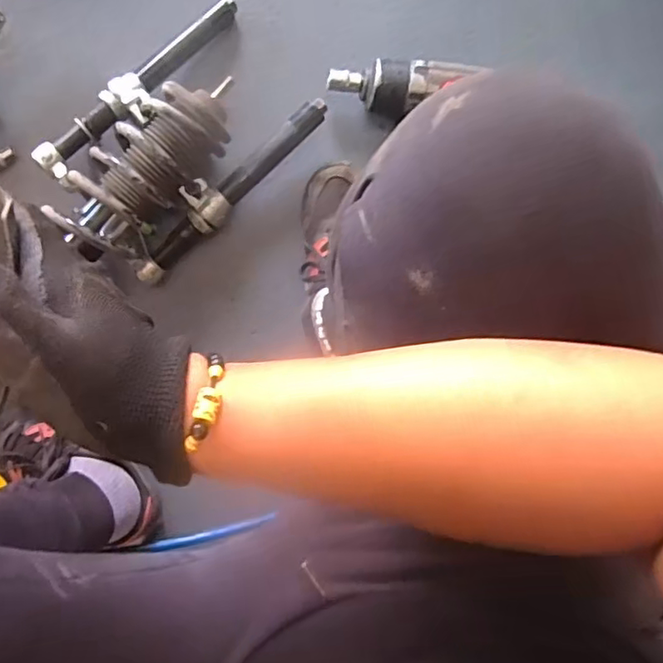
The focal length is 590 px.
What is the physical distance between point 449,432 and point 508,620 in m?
0.147

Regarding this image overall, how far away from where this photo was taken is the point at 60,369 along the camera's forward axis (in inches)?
7.88

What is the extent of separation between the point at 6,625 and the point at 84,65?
0.655 metres

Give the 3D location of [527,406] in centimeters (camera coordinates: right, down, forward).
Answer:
(7.4, 2.9, 26.1)

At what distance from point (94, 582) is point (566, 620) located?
0.944ft

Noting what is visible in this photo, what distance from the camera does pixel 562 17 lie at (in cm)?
81.3

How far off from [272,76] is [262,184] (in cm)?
14.1

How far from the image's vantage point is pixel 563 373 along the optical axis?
0.270 meters

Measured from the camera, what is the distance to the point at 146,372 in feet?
0.734

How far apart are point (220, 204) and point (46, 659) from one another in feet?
1.657

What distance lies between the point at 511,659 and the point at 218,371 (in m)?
0.219

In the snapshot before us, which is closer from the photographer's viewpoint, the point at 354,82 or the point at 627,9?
the point at 354,82

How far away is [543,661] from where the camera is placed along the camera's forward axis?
0.329 meters

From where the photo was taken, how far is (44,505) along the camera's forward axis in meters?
0.516

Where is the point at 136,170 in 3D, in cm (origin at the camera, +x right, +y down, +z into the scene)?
(-21.8, -17.8, 60.8)

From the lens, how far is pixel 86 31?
0.686 metres

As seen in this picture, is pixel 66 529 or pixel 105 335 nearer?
pixel 105 335

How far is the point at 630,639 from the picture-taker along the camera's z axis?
31.6cm

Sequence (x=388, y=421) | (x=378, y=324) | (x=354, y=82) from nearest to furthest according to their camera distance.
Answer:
(x=388, y=421)
(x=378, y=324)
(x=354, y=82)

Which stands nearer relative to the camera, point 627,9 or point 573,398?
point 573,398

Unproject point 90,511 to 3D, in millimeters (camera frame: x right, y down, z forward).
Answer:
(-253, 185, 577)

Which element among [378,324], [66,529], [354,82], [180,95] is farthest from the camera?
[354,82]

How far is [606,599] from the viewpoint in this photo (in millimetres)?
327
